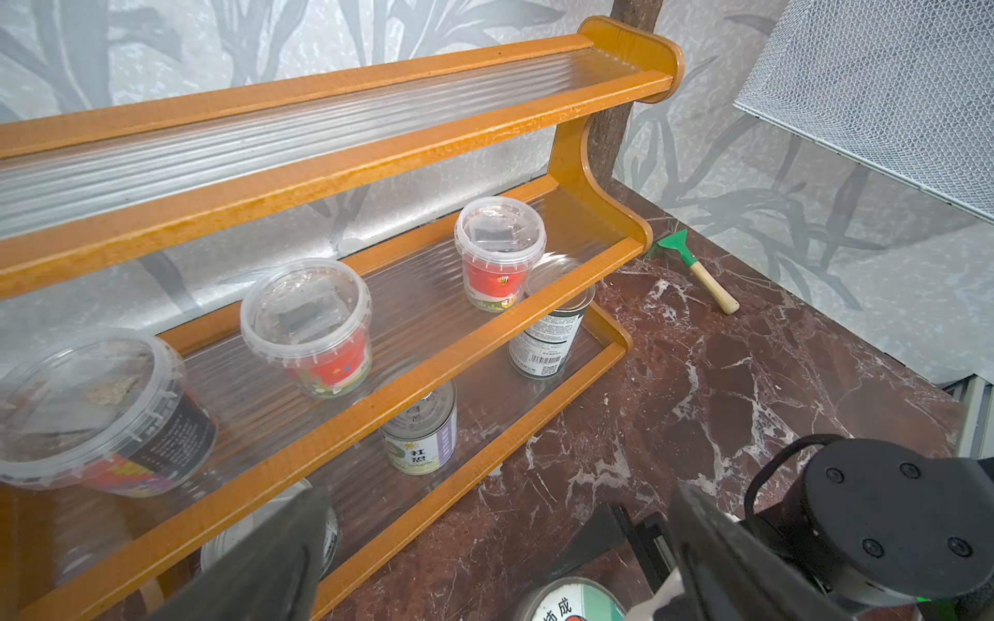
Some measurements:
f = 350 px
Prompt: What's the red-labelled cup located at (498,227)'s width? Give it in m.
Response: The red-labelled cup located at (498,227): about 0.060m.

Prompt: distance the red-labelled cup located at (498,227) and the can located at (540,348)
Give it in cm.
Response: ~14.8cm

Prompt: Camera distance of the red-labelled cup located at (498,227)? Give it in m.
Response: About 0.271m.

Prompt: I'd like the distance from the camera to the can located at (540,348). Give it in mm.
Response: The can located at (540,348) sits about 372mm away.

